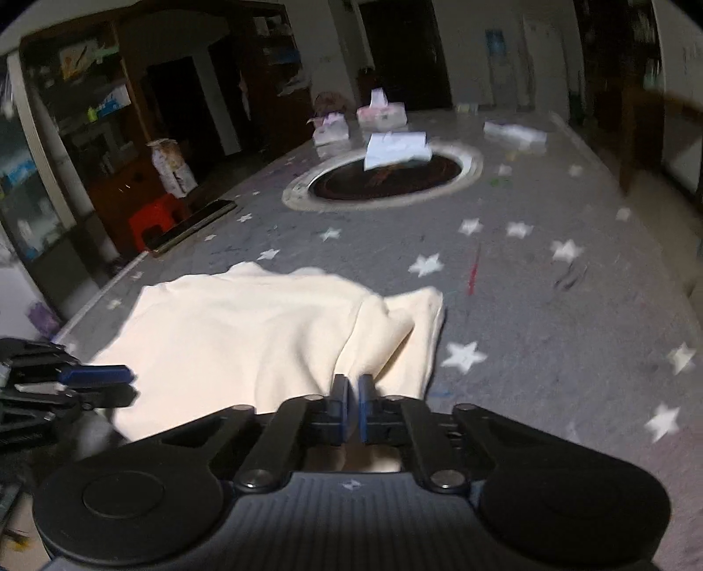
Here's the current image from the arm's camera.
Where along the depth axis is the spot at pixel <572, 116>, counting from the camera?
297.4 centimetres
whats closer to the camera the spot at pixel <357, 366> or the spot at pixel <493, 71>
the spot at pixel <357, 366>
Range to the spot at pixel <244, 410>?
8.3 centimetres
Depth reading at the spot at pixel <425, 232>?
29.9 centimetres
